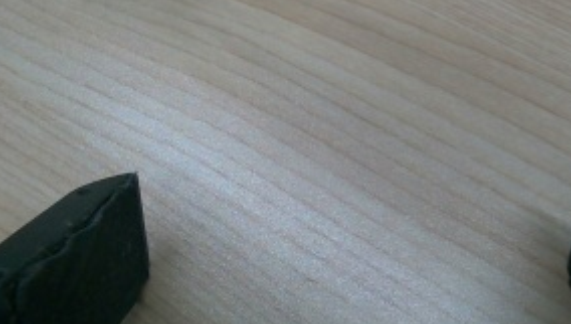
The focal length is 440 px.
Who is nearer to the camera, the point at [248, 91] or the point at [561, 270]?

The point at [561, 270].

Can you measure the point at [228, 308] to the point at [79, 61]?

About 0.081 metres.

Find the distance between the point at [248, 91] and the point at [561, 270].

About 0.085 metres.

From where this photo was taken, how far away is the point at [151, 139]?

About 0.112 metres.

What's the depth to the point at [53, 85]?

About 0.122 metres.

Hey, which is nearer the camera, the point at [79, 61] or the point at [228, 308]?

The point at [228, 308].

